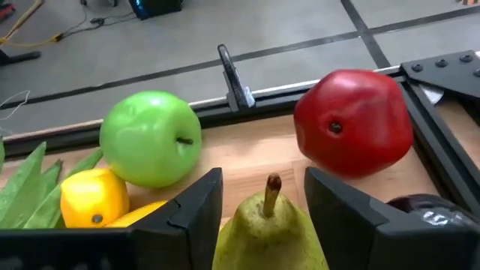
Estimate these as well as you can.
Query: If the red apple located at x=352, y=123 tows the lemon behind it, which way is the pair heading in the image, right or left?
Options: right | left
Result: right
Query: Leaving out the nearer of the red apple located at x=352, y=123 and the pear to the camera, is the pear the one left?
Options: yes | no
Result: no
Query: In standard image coordinates, is the x value of the green apple located at x=150, y=139 greater than half the image width?
Options: no | yes
Result: no
Query: Suppose a sound pulse were emitted from the camera. Which would it hit later, the red apple located at x=352, y=123 or the pear?
Options: the red apple | the pear
Result: the red apple
Query: Were the photo printed and hung upside down on a wall, which of the green apple located at x=150, y=139 or the lemon would be seen nearer the ceiling?
Options: the lemon | the green apple
Result: the lemon
Query: Sweeping the lemon farther from the pear: fingers go on which side of the lemon, left or right, in the camera view?
Options: right | left
Result: right
